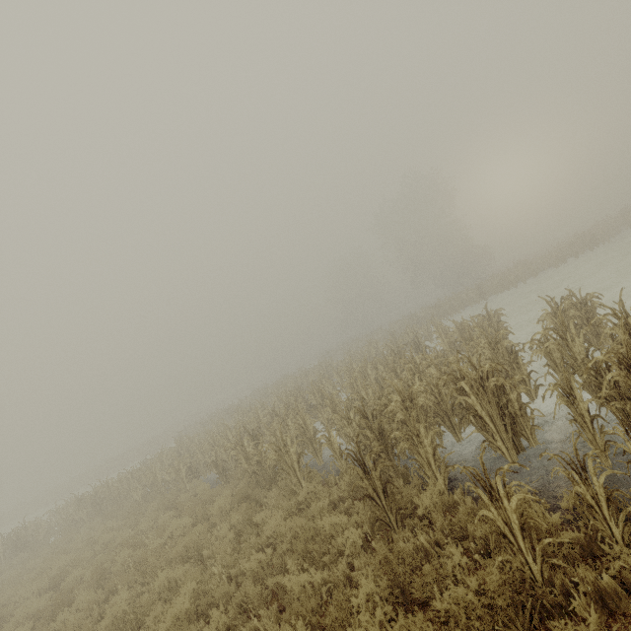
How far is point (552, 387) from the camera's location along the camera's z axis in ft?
15.5

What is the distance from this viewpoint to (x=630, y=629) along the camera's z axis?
8.88ft

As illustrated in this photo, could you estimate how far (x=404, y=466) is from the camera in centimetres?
691

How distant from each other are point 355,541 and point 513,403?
3.75 meters

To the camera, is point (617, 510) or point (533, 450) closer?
point (617, 510)

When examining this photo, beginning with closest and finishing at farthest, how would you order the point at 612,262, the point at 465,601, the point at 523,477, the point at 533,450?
the point at 465,601
the point at 523,477
the point at 533,450
the point at 612,262

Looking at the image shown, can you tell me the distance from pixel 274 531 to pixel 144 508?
10.2 meters

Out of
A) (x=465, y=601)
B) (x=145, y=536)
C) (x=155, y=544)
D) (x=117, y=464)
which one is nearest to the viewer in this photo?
(x=465, y=601)

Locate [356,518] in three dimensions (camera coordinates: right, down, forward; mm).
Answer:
(736, 3645, 5676)

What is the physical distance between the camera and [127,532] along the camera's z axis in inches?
436

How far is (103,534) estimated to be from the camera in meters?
11.6

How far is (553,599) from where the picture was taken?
10.3ft

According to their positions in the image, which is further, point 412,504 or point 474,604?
point 412,504

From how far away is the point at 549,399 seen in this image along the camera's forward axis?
7.46 metres

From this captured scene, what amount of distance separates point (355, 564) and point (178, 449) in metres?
16.9

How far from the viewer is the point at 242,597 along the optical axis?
5.20 meters

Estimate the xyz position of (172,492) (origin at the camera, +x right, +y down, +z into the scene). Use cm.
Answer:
(-587, 724, 1291)

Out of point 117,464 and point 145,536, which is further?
point 117,464

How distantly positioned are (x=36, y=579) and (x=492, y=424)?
47.4 feet

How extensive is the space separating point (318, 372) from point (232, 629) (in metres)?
18.8

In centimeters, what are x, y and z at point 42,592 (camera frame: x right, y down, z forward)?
(-851, 864, 985)

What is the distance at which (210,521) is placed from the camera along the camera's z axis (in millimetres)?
9195
